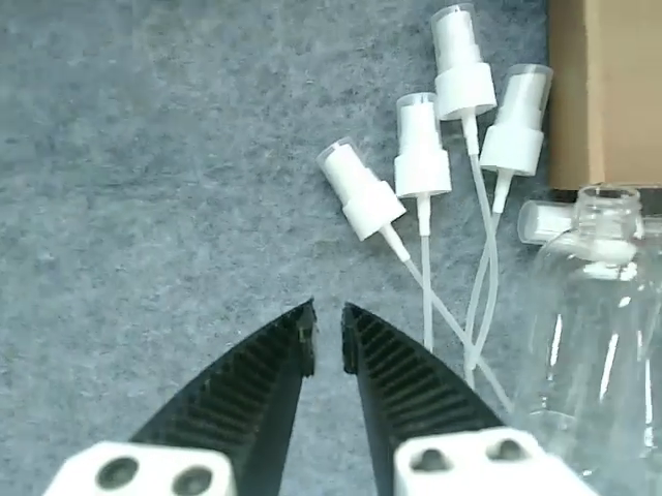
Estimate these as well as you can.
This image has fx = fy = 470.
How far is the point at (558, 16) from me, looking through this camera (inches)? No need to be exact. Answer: 7 in.
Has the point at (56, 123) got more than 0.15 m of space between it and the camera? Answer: Yep.
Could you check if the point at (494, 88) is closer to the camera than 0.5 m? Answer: Yep.
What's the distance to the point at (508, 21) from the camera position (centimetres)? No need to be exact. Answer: 20 cm.
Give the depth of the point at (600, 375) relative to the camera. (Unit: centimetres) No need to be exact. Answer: 21 cm.
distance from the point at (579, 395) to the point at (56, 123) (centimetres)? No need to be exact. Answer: 28 cm.
